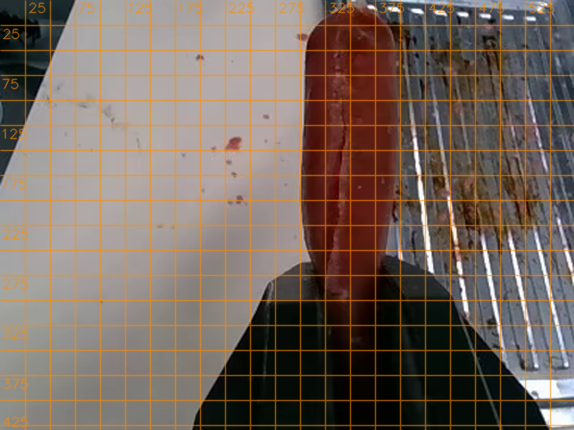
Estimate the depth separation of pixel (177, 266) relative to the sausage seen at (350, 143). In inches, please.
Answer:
5.6 in
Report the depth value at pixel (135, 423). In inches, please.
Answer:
8.0 in
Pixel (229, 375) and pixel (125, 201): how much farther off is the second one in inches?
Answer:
6.5 in
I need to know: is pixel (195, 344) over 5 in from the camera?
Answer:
yes
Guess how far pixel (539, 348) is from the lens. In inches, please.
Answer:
8.8 in
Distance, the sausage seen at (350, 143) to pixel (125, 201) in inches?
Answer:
6.6 in
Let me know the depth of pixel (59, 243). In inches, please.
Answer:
9.0 in
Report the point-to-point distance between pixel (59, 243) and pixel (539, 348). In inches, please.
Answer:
7.5 in
